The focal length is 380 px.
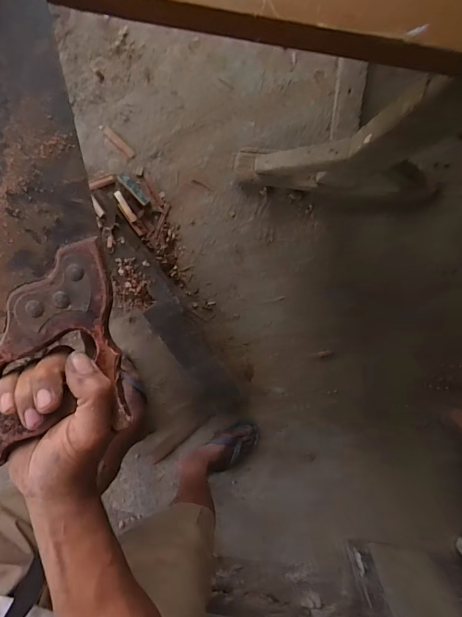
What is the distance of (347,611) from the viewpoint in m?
1.14

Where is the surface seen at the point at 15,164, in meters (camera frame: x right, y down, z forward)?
(-0.159, -0.107, 0.283)

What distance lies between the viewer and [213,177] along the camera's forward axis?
3.542 ft

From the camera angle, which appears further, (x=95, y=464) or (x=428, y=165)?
(x=428, y=165)

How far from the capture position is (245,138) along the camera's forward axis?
105.6cm

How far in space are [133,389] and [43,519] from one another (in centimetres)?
77.1

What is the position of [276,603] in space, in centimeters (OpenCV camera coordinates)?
(13.6, 88.9, 115.1)

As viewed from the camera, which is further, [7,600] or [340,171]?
[340,171]

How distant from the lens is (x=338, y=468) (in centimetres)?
120.3

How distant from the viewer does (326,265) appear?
1.12m

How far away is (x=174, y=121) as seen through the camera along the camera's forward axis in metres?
1.05

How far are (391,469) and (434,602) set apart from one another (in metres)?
0.34

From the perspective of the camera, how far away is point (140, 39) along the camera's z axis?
1.02m

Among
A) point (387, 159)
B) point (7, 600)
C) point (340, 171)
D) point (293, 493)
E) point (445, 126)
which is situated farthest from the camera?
point (293, 493)

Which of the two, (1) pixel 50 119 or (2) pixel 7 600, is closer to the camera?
(1) pixel 50 119

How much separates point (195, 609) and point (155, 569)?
9.5cm

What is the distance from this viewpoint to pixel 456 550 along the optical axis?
3.703ft

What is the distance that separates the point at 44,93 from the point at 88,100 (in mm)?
894

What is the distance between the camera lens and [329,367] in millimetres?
1328

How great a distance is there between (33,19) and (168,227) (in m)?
0.81

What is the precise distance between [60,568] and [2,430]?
0.12 meters

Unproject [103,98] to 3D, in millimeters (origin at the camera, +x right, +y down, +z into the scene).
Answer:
(-348, -571, 1040)

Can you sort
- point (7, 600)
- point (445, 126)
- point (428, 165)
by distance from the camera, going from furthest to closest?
point (428, 165) → point (445, 126) → point (7, 600)
